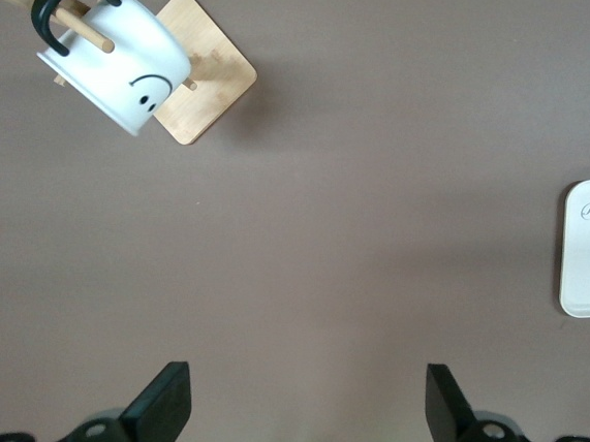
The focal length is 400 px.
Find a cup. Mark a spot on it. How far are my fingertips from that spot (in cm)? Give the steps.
Where the fingertips would meet: at (308, 384), depth ≈ 16.4 cm
Cup: at (127, 82), depth ≈ 32.9 cm
Forward = object depth - fingertip depth = 32.9 - 16.4 = 16.5 cm
Right of the fingertips ≈ -16.1 cm
Down from the fingertips ≈ -18.8 cm
Total distance = sqrt(forward^2 + right^2 + down^2) = sqrt(16.5^2 + (-16.1)^2 + (-18.8)^2) = 29.7 cm
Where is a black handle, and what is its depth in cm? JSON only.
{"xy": [47, 9], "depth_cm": 28.9}
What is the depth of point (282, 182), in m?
0.625
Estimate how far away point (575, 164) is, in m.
0.604
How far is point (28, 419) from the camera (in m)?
0.721
